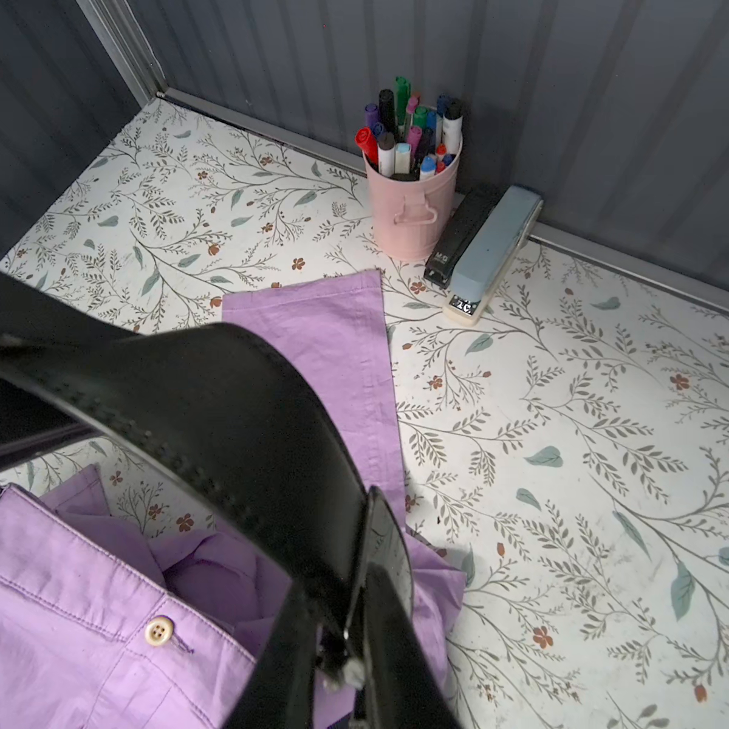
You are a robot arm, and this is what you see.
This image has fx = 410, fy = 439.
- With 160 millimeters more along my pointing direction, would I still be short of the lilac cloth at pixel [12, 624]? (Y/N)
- N.
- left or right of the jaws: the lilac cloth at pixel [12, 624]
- Left.
